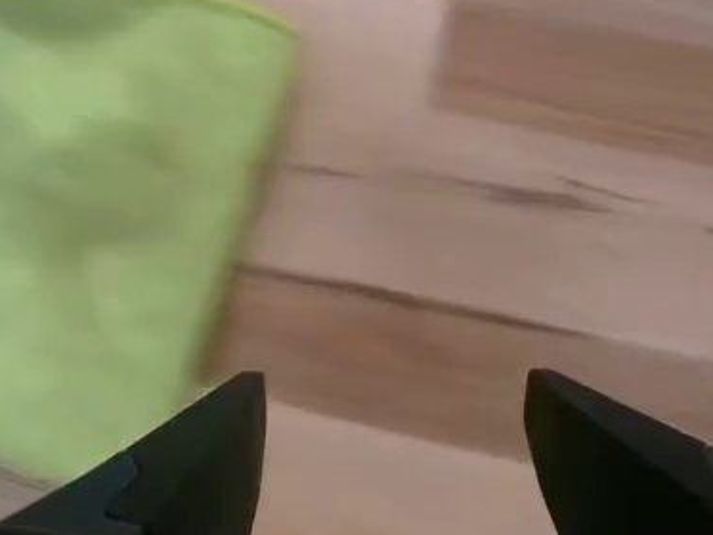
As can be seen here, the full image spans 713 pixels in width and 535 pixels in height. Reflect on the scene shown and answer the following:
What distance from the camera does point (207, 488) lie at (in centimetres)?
7.2

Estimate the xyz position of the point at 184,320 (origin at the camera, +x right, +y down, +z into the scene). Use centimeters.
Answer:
(-5.6, 1.7, 19.8)

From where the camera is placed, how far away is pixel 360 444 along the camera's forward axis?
0.643 ft

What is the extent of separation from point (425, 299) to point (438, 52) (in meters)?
0.074

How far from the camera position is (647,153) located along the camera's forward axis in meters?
0.183

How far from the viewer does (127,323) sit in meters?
0.200

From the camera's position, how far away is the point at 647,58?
18.1 centimetres

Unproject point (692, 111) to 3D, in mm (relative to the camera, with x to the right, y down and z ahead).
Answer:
(96, -45, 181)

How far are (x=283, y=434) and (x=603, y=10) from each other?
0.523ft

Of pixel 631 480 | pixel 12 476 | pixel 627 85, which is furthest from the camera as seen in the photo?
pixel 12 476

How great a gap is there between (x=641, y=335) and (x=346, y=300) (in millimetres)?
89

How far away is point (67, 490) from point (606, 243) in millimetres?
163

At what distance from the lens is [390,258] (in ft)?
0.628

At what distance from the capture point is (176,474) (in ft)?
0.219

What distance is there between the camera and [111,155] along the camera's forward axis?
0.194m

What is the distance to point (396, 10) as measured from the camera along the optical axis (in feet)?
0.611

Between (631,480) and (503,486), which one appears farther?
(503,486)

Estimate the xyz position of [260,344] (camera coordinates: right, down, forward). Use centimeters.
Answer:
(-3.1, 2.5, 19.7)

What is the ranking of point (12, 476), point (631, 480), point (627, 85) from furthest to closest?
1. point (12, 476)
2. point (627, 85)
3. point (631, 480)

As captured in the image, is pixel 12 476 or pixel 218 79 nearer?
pixel 218 79

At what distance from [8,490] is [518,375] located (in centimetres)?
17.7
